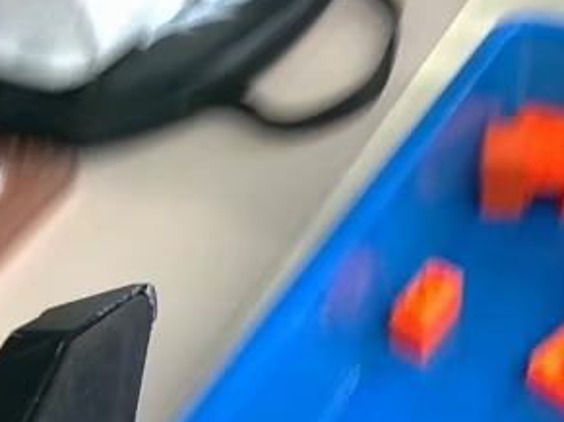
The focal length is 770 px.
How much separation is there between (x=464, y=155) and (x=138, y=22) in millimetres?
204

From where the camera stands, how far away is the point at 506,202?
0.316 metres

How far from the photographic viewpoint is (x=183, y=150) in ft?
1.292

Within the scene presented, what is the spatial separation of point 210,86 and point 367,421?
21.0 cm

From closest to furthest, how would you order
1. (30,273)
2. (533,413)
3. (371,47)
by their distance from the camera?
(533,413) → (30,273) → (371,47)

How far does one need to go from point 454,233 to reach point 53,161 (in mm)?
192

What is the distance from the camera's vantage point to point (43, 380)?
71 mm

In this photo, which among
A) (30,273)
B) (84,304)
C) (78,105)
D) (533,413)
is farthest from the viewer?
(78,105)

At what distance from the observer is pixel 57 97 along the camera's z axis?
39.6cm

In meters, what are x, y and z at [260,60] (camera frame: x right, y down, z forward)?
(-0.010, -0.080, 0.424)

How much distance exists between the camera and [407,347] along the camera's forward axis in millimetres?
268

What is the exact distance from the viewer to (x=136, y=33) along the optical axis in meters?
0.425

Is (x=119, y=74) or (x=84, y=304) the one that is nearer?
(x=84, y=304)

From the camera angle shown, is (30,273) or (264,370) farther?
(30,273)

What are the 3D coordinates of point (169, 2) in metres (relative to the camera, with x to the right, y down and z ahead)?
(-0.061, -0.116, 0.445)

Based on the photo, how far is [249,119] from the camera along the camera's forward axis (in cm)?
40.1

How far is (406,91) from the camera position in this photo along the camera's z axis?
421 mm

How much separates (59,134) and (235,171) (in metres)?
0.086

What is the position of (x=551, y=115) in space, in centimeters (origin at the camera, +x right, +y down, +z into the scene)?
(12.4, -4.4, 34.6)

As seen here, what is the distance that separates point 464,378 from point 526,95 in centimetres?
16.1

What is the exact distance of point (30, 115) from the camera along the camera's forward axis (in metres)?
0.388

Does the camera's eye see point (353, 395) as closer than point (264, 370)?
No

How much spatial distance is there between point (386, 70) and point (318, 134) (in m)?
0.069
